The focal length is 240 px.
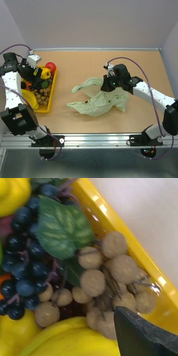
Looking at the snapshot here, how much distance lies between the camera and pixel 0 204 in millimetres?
210

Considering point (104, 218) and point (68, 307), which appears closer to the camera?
point (104, 218)

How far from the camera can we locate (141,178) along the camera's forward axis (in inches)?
11.88

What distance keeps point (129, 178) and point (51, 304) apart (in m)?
0.179

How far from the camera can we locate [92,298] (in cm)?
28.1

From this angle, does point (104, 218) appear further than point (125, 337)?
Yes

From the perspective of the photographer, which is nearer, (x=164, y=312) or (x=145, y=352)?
(x=145, y=352)

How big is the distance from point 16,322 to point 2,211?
14.0 cm

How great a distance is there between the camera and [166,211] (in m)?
0.305

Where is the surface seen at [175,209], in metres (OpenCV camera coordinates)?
(0.103, -0.069, 0.304)

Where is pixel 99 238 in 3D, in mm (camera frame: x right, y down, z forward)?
(12, -34, 294)

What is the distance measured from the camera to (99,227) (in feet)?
0.930

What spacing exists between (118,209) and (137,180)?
0.039 m

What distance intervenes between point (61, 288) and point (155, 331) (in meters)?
0.173

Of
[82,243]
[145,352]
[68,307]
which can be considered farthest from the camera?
[68,307]

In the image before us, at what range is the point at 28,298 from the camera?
23.4cm

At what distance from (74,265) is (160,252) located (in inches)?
4.84

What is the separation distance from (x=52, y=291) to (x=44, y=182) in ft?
0.371

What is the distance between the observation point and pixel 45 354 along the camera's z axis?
212 millimetres

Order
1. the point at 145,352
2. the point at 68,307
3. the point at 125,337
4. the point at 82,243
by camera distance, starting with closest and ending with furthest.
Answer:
1. the point at 145,352
2. the point at 125,337
3. the point at 82,243
4. the point at 68,307

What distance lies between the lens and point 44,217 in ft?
0.709

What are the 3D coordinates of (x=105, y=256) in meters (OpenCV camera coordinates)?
(0.015, -0.009, 0.227)

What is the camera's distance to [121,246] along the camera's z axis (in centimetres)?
21.1
